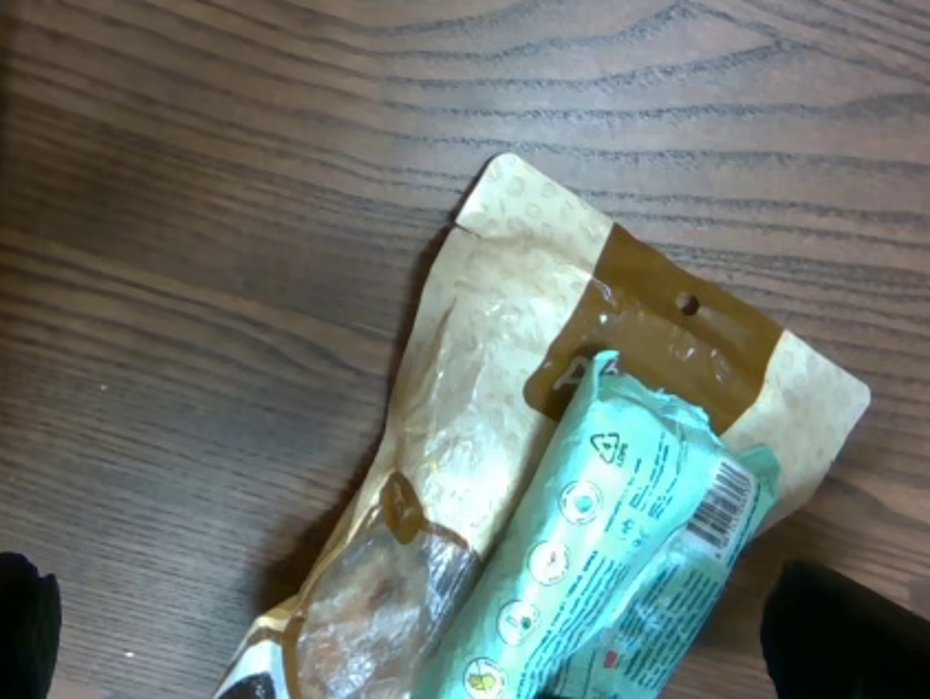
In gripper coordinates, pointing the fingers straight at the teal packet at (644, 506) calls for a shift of 0.073 meters right and 0.057 meters down.
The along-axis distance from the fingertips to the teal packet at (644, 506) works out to 0.089 meters.
